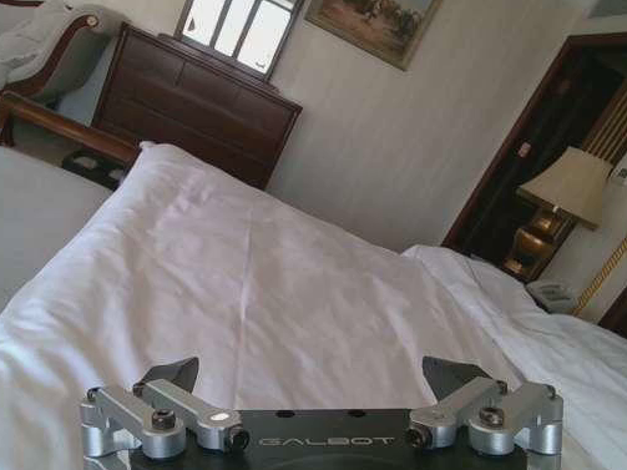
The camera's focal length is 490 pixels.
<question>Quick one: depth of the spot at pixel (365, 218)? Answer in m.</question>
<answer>Close to 3.851 metres.</answer>
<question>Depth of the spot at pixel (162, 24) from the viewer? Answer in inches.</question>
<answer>I'd estimate 126.8 inches.</answer>
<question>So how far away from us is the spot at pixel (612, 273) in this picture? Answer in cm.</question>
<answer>Roughly 242.7 centimetres.</answer>
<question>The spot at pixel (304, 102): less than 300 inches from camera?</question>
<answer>Yes</answer>
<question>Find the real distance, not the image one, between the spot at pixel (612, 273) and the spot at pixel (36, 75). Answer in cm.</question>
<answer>About 309.9 centimetres, straight-line.</answer>
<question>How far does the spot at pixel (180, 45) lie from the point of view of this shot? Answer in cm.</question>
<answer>The spot at pixel (180, 45) sits about 298.1 centimetres away.</answer>
